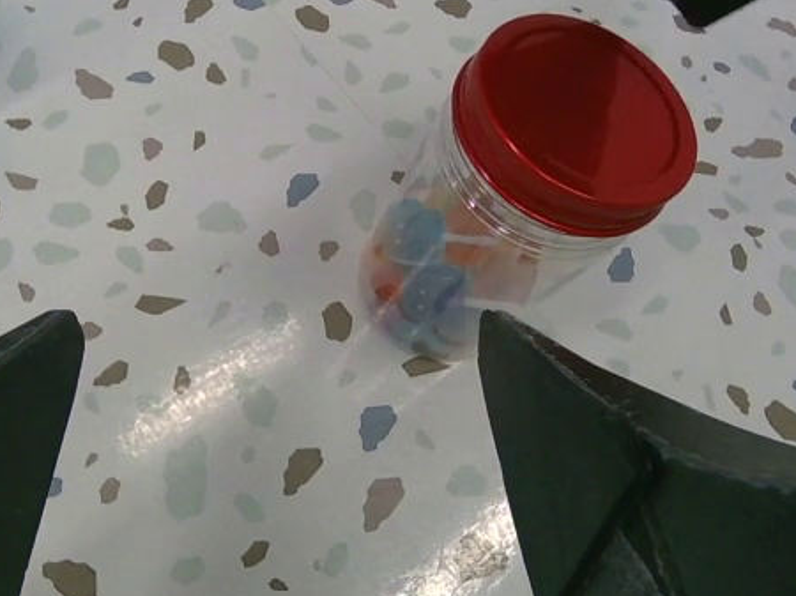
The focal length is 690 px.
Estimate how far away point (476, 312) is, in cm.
22.6
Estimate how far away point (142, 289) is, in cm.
26.6
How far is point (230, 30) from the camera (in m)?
0.33
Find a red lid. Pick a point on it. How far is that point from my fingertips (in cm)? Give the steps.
Where the fingertips would meet: pixel (277, 328), depth ≈ 14.8 cm
Red lid: pixel (574, 124), depth ≈ 17.0 cm
Forward = object depth - fingertip depth = 17.0 - 14.8 = 2.2 cm
Right of the fingertips ≈ 7.2 cm
Down from the fingertips ≈ -4.7 cm
Straight-line distance = √(forward² + right² + down²) = √(2.2² + 7.2² + (-4.7)²) = 8.9 cm
